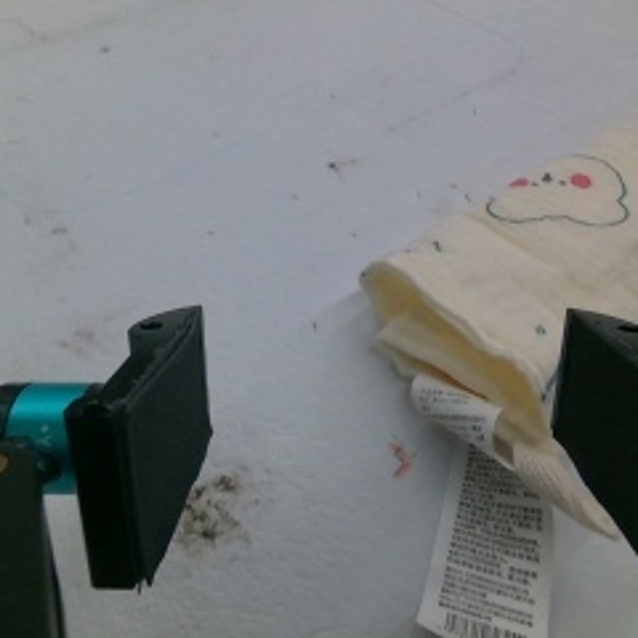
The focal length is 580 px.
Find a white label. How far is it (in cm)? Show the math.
Position in the image: (485, 602)
Edges: (438, 537), (550, 561)
Apparent size = √((550 − 438)² + (561 − 537)²) = 115 px
Physical size ≈ 3.0 cm
Distance from the camera = focal length × physical size / apparent size = 580 × 3.0 / 115 = 15.1 cm
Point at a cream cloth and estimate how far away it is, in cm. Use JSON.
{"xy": [607, 235], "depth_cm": 19.5}
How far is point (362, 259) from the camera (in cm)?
21.9
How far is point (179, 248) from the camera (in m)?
0.216
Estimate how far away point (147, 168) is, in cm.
24.5
